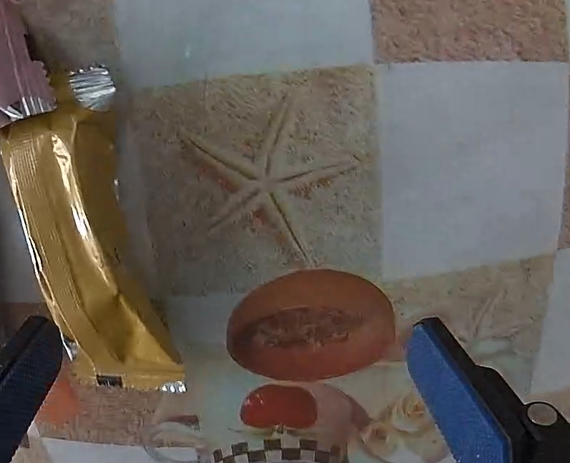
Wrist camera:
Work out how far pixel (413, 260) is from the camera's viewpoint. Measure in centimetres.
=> 11.2 centimetres
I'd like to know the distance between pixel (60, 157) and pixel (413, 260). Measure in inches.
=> 3.5 inches
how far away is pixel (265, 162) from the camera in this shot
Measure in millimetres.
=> 99 millimetres
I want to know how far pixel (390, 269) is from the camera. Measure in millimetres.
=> 112 millimetres
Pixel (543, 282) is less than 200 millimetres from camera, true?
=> Yes
